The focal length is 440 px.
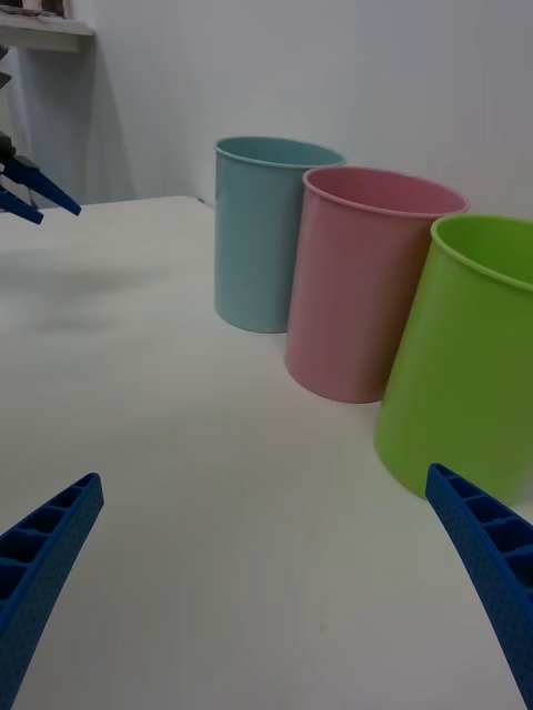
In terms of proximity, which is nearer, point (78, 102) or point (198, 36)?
point (198, 36)

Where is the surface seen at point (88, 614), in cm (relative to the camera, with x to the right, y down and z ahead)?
(-11.9, 17.5, 29.5)

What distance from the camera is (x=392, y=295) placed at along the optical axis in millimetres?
418

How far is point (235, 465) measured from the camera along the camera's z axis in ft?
1.351

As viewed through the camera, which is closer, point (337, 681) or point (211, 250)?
point (337, 681)

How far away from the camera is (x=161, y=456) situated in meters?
0.412

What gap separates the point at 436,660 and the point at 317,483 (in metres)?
0.158

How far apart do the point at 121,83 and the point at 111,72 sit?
76mm

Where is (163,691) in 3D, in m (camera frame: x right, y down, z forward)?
(-0.060, 0.204, 0.264)

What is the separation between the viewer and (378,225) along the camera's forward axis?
1.243 ft

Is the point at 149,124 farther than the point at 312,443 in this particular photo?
Yes

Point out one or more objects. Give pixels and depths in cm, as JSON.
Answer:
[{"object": "green bin", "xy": [466, 365], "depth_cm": 32.2}]

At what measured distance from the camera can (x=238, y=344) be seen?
574 millimetres

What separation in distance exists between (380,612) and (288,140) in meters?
0.562

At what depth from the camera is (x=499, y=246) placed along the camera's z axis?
392 mm

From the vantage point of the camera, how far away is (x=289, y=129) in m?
0.730

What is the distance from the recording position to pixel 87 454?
405 mm

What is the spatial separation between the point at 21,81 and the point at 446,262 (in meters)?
2.588
